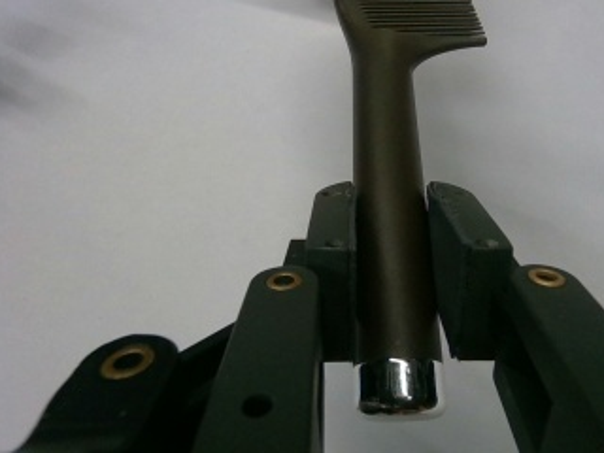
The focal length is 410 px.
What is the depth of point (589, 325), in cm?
5.9
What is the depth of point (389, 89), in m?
0.105
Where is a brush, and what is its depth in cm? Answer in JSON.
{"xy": [399, 33], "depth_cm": 12.5}
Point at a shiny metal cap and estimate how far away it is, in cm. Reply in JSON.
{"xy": [399, 382], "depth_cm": 7.3}
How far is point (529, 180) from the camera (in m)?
0.180
